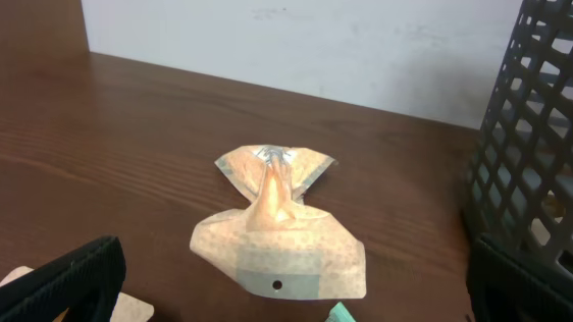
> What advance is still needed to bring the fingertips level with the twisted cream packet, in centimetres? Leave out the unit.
12.8
